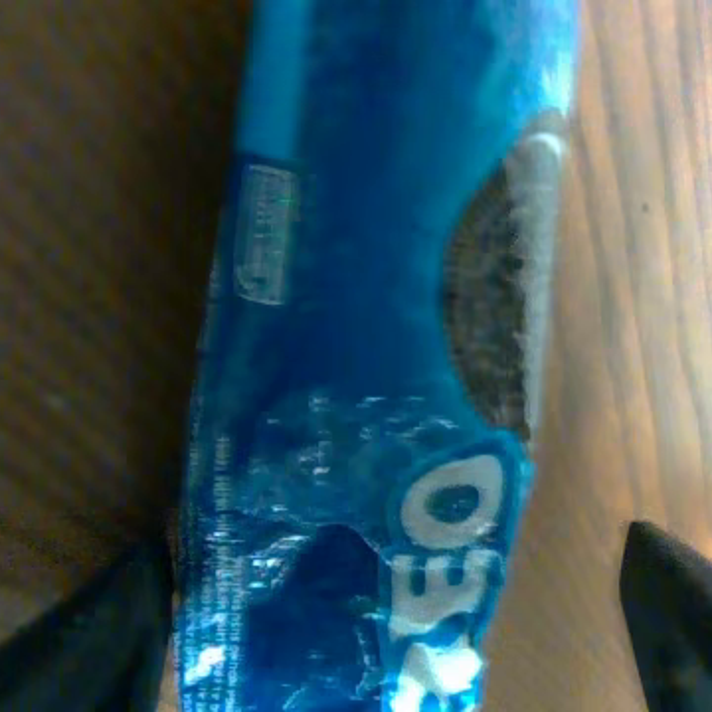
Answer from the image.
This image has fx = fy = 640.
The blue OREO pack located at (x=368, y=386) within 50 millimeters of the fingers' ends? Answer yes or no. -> yes
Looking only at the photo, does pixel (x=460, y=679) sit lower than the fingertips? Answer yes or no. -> yes
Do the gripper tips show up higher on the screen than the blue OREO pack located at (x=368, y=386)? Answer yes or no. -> no
